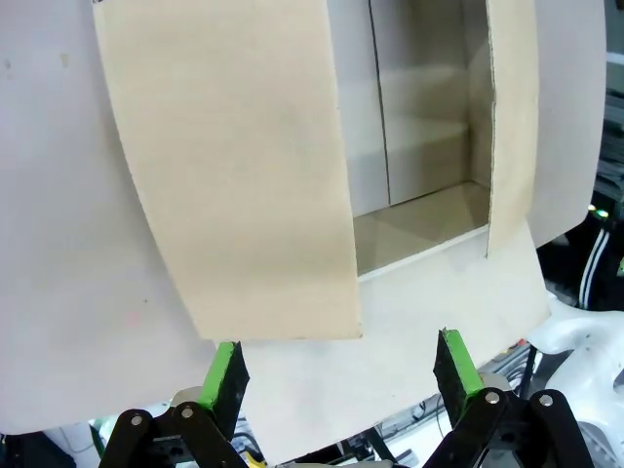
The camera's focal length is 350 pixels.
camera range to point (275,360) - 10.8 in
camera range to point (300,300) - 8.7 in
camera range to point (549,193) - 20.1 in
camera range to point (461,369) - 4.1 in
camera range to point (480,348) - 12.2 in
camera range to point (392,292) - 11.9 in
